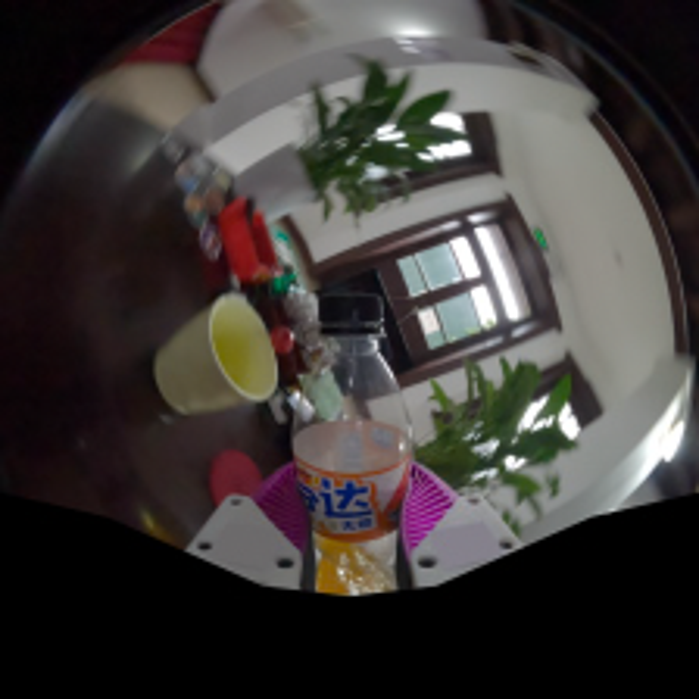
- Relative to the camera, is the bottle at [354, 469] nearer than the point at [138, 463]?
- yes
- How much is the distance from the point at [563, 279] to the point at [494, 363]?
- 1.6 meters
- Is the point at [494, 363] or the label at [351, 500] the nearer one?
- the label at [351, 500]
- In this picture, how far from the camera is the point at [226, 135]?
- 0.8 meters
